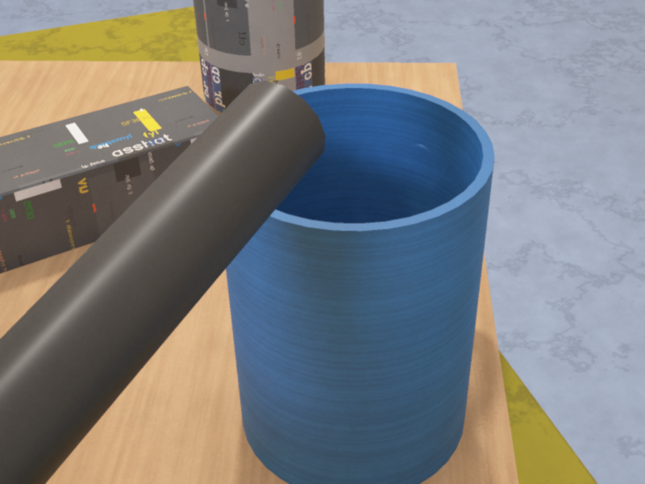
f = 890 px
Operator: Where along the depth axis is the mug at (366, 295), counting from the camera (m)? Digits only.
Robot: 0.226
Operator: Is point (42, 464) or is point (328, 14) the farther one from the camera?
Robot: point (328, 14)
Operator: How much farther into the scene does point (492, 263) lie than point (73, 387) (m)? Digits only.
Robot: 1.421
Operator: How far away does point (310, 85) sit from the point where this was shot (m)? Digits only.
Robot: 0.457
